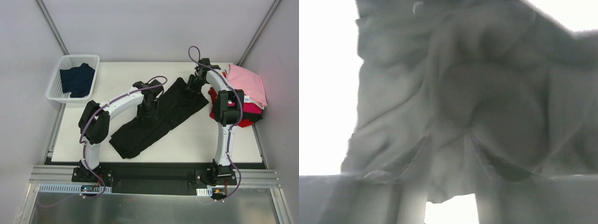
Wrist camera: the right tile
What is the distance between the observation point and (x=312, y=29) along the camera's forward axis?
20.3 cm

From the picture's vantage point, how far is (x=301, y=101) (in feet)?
1.092

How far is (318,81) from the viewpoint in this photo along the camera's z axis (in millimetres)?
265

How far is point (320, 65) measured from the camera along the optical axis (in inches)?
9.37

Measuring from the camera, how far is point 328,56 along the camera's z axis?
0.220 metres

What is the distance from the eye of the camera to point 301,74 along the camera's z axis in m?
0.275

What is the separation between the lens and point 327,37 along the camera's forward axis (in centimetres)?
19.9

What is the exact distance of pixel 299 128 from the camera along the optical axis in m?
0.395

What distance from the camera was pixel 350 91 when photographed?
0.239 meters
